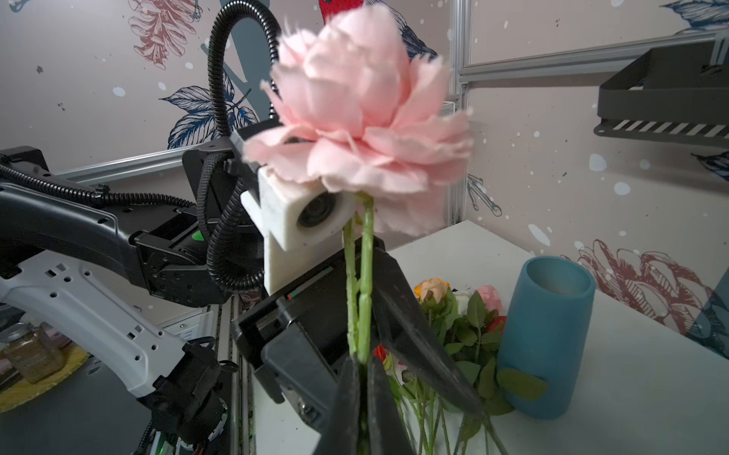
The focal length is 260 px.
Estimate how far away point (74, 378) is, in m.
0.535
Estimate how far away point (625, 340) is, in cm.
44.7
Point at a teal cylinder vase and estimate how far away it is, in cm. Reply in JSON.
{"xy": [548, 335], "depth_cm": 30.3}
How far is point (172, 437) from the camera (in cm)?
40.3
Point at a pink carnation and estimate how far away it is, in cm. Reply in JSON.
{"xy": [363, 118], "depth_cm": 6.6}
